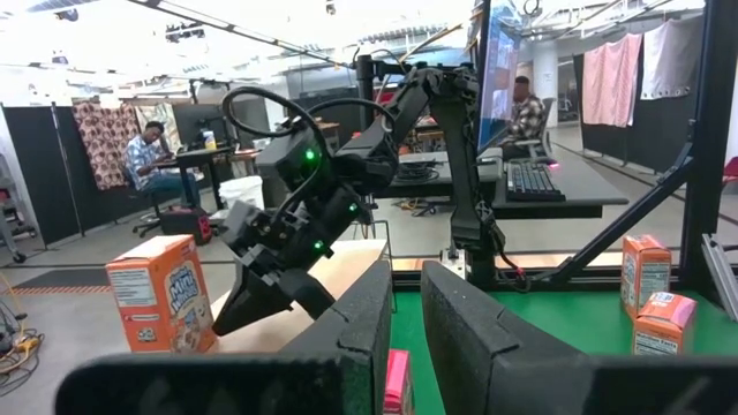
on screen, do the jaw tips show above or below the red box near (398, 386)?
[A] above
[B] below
A
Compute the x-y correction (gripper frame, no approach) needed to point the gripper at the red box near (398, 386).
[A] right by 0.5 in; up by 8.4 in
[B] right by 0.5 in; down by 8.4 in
B
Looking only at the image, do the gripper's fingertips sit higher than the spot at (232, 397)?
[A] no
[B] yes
B
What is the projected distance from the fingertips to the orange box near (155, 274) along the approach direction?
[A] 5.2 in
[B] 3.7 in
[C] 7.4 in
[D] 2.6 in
C
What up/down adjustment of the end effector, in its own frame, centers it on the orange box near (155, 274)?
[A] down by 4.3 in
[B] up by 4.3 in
A
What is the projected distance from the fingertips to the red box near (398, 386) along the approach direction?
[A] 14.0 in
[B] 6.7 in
B
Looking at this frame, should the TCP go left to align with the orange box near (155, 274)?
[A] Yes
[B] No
A
